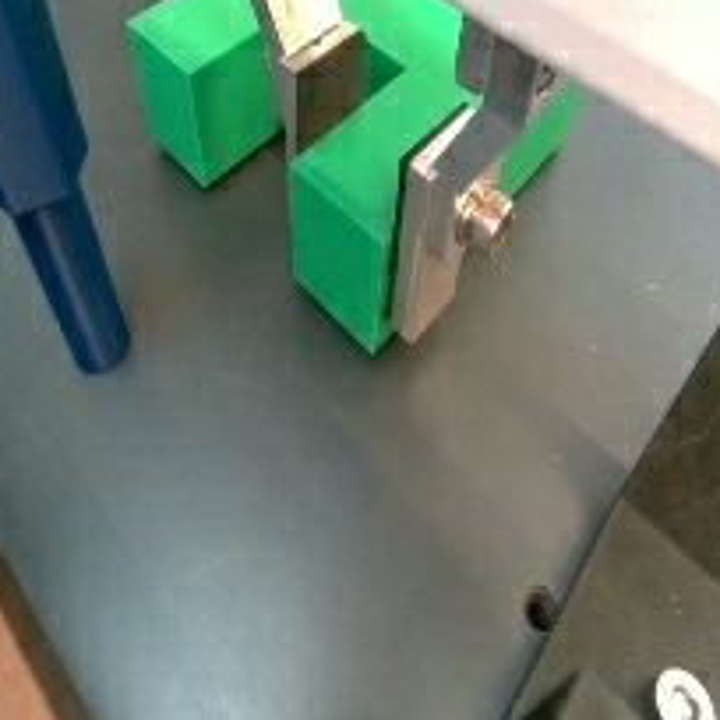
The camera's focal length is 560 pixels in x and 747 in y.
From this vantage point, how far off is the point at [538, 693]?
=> 0.107 m
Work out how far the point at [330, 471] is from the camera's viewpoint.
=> 0.133 m
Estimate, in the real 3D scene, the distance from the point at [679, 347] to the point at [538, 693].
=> 0.090 m
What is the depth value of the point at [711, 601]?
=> 0.117 m
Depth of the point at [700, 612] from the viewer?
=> 0.116 m
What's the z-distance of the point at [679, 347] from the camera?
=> 0.157 m
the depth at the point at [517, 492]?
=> 0.133 m
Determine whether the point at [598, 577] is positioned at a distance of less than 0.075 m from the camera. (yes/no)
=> No
